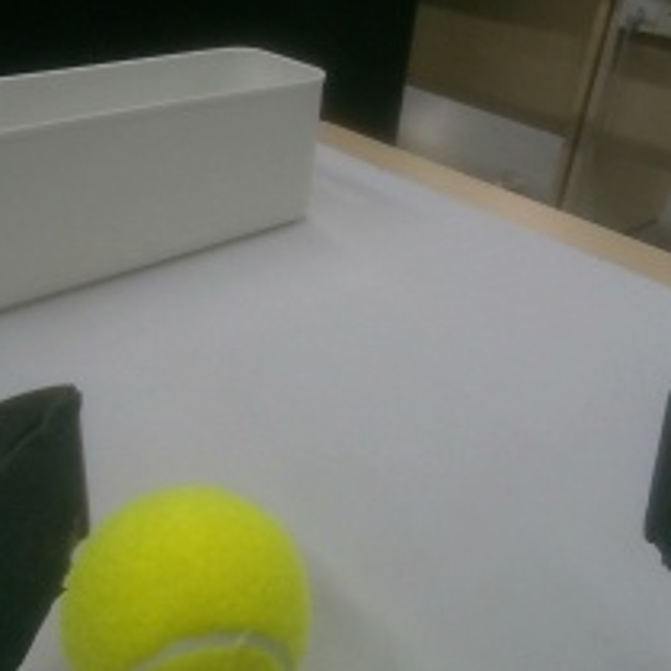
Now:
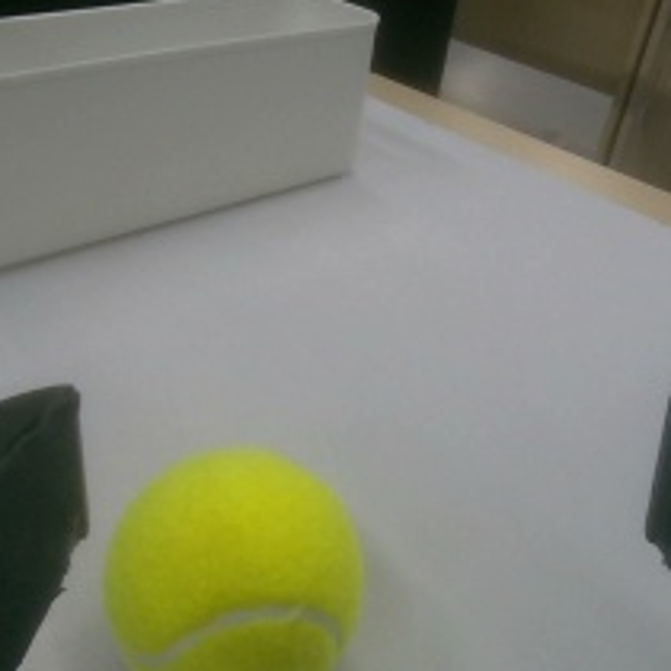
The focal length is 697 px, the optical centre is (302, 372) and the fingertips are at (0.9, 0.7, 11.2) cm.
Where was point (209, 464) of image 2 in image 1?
[159, 502]
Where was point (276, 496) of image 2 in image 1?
[223, 530]
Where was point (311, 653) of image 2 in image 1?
out of view
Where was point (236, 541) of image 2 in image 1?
[185, 573]
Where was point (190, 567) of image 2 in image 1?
[141, 599]
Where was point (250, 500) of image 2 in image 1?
[199, 534]
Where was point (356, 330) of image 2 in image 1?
[312, 369]
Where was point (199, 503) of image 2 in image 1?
[150, 538]
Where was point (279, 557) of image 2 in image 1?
[226, 587]
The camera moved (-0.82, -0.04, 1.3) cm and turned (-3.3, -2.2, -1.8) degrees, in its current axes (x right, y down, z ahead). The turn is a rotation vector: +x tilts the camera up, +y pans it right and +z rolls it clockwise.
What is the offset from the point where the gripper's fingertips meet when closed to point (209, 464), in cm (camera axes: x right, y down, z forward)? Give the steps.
Same point in image 1: (159, 502)
Lens distortion: small
Corrected for the turn = (159, 502) rotated by (3.3, 2.2, 1.8) degrees = (185, 456)
Parallax in x = 185 − 209 = -24 px
Pixels from centre = 185 − 302 = -117 px
Depth = (focal length × move right − pixels from centre × move ahead) ÷ parallax = (697 × (-0.82) − (-117) × 1.3) ÷ (-24) = (-571.54 − (-152.1)) ÷ (-24) = -419.44 ÷ (-24) = 17.5 cm
Right of the camera = (x − centre x) × depth ÷ focal length = (209 − 302) × 17.5 ÷ 697 = -2.3 cm
Down from the camera = (y − centre y) × depth ÷ focal length = (464 − 372) × 17.5 ÷ 697 = 2.3 cm
Offset = (right, down, depth) − fingertips = (-2.3, 2.3, 17.5) − (0.9, 0.7, 11.2) = (-3.2, 1.6, 6.3) cm
Between the fingers? no
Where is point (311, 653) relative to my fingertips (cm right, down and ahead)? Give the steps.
Same point in image 1: out of view, so can't triangulate
Estimated depth ≈ 15.8 cm
Right of the camera = (x − centre x) × depth ÷ focal length = (311 − 302) × 15.8 ÷ 697 = 0.2 cm
Down from the camera = (y − centre y) × depth ÷ focal length = (653 − 372) × 15.8 ÷ 697 = 6.4 cm
Offset = (right, down, depth) − fingertips = (0.2, 6.4, 15.8) − (0.9, 0.7, 11.2) = (-0.7, 5.7, 4.6) cm
Between the fingers? no
